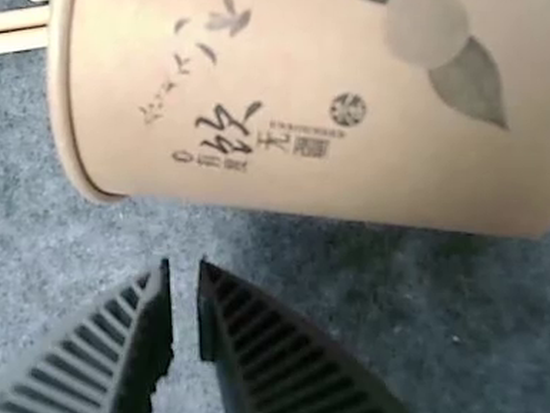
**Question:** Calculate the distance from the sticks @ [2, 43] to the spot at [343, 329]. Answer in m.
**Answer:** 0.117m

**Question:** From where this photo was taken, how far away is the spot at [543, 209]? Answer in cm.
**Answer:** 10.2cm

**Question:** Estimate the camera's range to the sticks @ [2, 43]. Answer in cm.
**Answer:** 17.0cm

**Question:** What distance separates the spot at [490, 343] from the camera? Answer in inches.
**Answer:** 5.4in

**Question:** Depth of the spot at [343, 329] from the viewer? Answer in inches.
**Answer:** 5.6in

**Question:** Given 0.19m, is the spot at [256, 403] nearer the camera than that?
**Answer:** Yes

